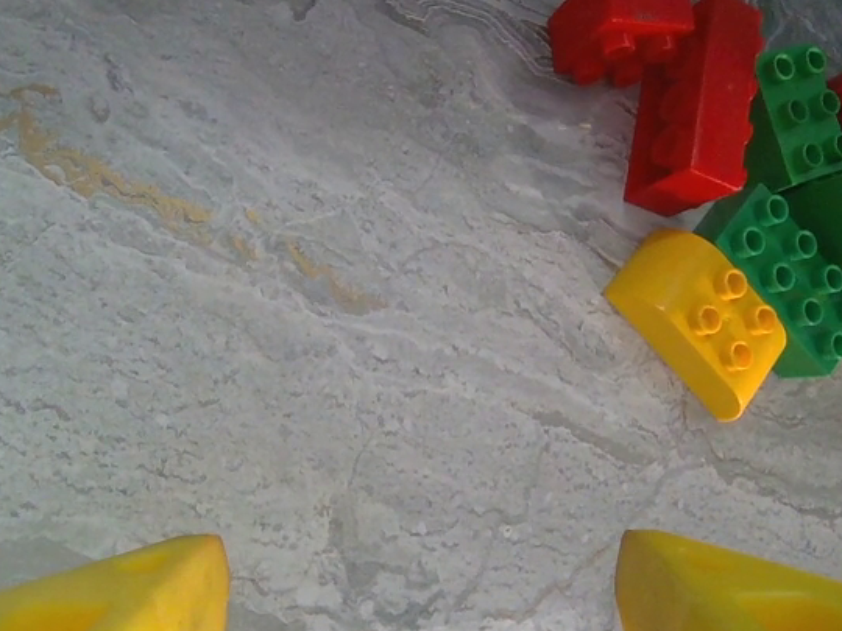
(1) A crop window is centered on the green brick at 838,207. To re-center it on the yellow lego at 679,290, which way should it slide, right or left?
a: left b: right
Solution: a
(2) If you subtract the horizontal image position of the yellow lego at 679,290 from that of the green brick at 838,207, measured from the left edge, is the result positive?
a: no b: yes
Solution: b
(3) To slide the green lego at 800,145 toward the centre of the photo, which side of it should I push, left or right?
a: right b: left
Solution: a
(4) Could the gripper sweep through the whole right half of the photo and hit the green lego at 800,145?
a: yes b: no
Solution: a
